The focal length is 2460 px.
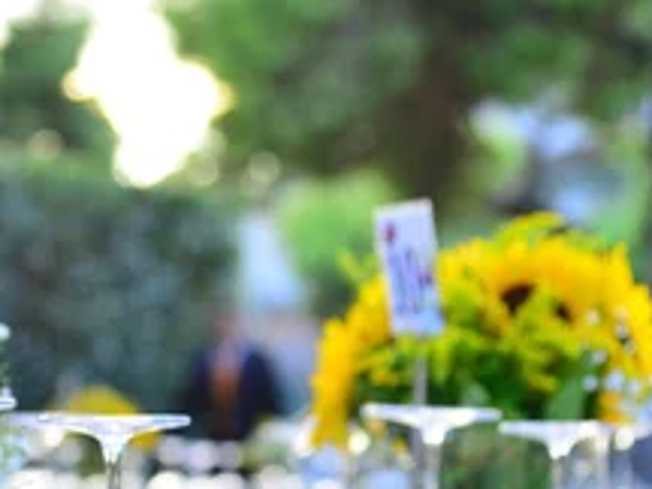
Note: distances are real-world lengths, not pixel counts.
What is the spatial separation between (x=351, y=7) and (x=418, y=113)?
1.27 metres

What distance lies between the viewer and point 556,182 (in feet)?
68.1

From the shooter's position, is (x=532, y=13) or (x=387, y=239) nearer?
(x=387, y=239)

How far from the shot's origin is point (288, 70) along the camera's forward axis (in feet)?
45.8

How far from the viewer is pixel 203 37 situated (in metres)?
14.4

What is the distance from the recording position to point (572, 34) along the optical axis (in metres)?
13.9

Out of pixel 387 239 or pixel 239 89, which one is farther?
pixel 239 89

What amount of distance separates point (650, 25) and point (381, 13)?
2.52m

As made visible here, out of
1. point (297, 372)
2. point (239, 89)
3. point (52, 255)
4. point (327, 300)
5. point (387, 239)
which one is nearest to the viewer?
point (387, 239)

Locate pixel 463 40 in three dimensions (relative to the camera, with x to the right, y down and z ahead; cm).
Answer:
(76, -114, 1402)

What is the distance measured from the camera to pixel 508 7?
13.6 m

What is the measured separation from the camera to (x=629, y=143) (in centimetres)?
1731

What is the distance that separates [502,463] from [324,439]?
0.92ft

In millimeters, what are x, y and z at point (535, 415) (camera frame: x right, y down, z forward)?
(252, 206, 2991)

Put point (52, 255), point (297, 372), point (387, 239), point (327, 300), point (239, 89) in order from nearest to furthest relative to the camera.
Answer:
point (387, 239) < point (52, 255) < point (239, 89) < point (297, 372) < point (327, 300)

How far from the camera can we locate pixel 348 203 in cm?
3880

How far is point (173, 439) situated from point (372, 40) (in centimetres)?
382

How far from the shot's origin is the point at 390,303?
116 inches

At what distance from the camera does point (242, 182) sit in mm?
14671

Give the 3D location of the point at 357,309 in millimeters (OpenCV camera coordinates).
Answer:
(40, 81, 3104)

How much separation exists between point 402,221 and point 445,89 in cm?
1181

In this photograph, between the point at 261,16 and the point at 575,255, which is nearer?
the point at 575,255

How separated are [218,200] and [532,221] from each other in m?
10.1
